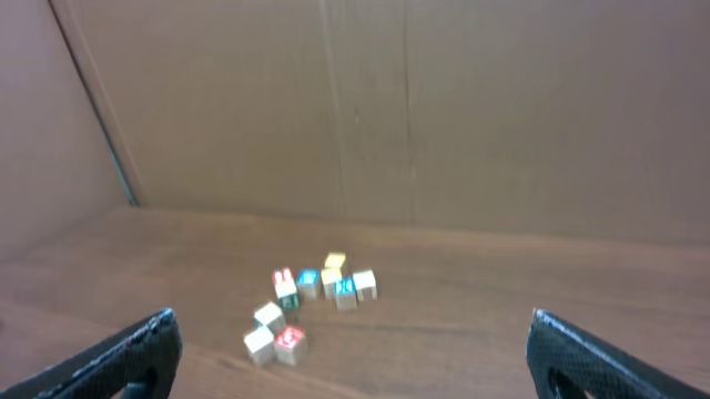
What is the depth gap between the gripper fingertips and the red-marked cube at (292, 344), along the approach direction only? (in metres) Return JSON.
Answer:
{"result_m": 0.262}
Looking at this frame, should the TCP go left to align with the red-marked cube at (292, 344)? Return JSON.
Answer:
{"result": true}
